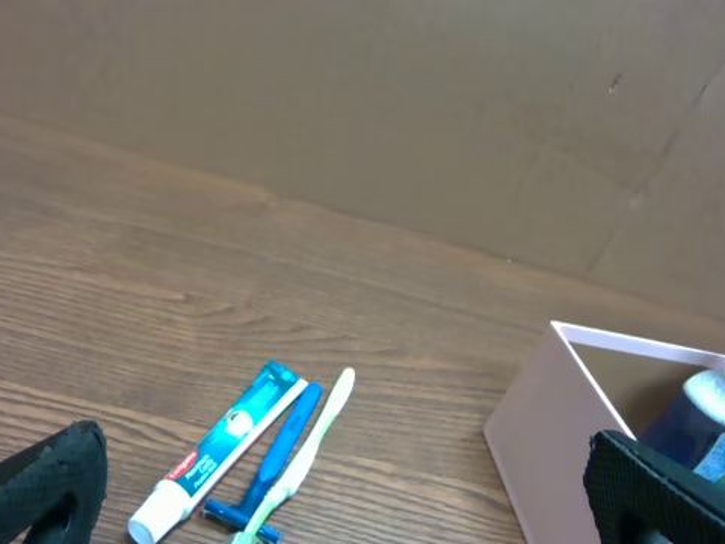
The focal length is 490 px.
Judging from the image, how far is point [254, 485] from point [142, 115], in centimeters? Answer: It comes to 46.1 cm.
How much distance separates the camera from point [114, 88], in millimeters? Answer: 536 mm from the camera.
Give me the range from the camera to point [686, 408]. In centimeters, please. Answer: 30.1 cm from the camera.
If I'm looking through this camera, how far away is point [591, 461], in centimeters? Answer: 9.5 cm.
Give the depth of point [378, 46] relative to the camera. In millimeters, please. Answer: Close to 517 mm.
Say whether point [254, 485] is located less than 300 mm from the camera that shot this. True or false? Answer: True
